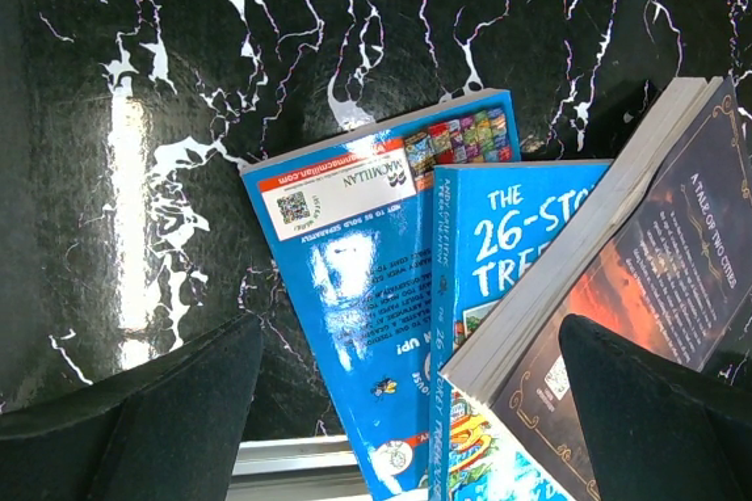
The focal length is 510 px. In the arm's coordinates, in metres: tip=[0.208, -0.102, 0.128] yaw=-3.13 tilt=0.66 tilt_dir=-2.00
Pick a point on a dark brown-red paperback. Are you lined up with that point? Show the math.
Dark brown-red paperback: pixel (656, 268)
Where the gripper would land if it went straight down: (350, 244)
Offset right in the image: about 0.152 m
Offset up in the image: about -0.015 m
Image right, in the arm's axes = (cos(yaw), sin(yaw)) = (cos(-3.13), sin(-3.13)) = (-1.000, -0.012)
Image up, in the arm's axes = (-sin(yaw), cos(yaw)) = (0.012, -1.000)
Move = offset right * image right + offset up * image up = 0.152 * (-1.000, -0.012) + (-0.015) * (0.012, -1.000) = (-0.152, 0.013) m
New position = tip + move = (0.208, -0.102) + (-0.152, 0.013) = (0.056, -0.089) m
Length of the move = sqrt((-0.152)^2 + 0.013^2) = 0.153 m
Lined up (within 0.02 m)? 0.153 >= 0.02, so no
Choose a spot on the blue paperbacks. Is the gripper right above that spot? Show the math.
Blue paperbacks: pixel (355, 281)
Where the gripper would land if it went straight down: (350, 244)
Offset right in the image: about 0.002 m
Offset up in the image: about -0.019 m
Image right, in the arm's axes = (cos(yaw), sin(yaw)) = (cos(-3.13), sin(-3.13)) = (-1.000, -0.012)
Image up, in the arm's axes = (-sin(yaw), cos(yaw)) = (0.012, -1.000)
Move = offset right * image right + offset up * image up = 0.002 * (-1.000, -0.012) + (-0.019) * (0.012, -1.000) = (-0.002, 0.019) m
New position = tip + move = (0.208, -0.102) + (-0.002, 0.019) = (0.206, -0.083) m
Length of the move = sqrt((-0.002)^2 + 0.019^2) = 0.019 m
Lined up (within 0.02 m)? 0.019 < 0.02, so yes
